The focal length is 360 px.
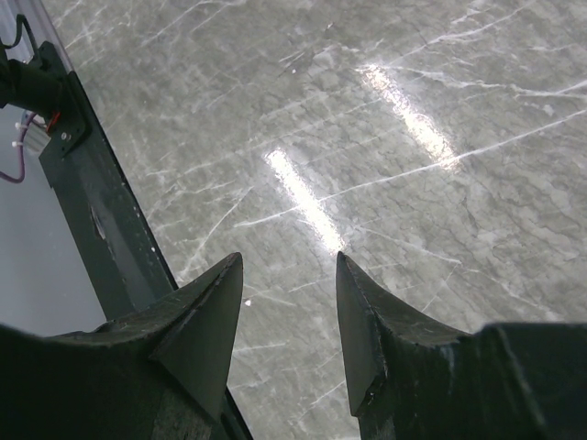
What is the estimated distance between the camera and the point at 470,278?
0.941ft

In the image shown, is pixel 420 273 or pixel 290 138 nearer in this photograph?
pixel 420 273

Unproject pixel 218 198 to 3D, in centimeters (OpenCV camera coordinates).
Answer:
(-9.1, -2.2, 40.2)

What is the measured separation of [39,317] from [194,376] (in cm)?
56.1

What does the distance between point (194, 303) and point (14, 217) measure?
2.086ft

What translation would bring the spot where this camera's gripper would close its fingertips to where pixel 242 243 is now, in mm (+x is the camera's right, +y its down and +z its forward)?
(-56, 8, 234)

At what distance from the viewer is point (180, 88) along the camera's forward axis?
0.44m

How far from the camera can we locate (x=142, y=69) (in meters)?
0.47

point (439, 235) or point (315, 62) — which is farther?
point (315, 62)

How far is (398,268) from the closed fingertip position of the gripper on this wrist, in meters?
0.19

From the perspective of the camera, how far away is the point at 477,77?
0.969 feet

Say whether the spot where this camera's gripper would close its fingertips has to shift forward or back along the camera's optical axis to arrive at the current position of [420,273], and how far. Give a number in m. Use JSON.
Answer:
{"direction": "forward", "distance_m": 0.154}

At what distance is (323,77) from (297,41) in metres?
0.05

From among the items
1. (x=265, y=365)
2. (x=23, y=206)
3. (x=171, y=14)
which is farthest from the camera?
(x=23, y=206)

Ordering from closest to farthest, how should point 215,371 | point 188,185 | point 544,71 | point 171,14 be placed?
point 215,371 → point 544,71 → point 188,185 → point 171,14

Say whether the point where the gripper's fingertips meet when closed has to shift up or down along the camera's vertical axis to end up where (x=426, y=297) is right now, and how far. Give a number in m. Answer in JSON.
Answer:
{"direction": "down", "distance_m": 0.048}

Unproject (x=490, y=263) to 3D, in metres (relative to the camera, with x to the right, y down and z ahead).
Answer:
(0.149, 0.036, 0.281)

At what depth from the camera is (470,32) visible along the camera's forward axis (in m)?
0.30

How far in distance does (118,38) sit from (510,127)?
509mm

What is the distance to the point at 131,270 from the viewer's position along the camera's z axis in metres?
0.45

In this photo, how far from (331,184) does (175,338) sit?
0.929 feet

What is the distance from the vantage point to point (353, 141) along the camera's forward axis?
338 millimetres

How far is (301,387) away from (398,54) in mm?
323

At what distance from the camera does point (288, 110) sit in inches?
14.64

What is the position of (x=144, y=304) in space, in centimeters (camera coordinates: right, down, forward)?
(-18.9, 10.5, 43.5)

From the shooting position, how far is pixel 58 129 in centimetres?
53.1
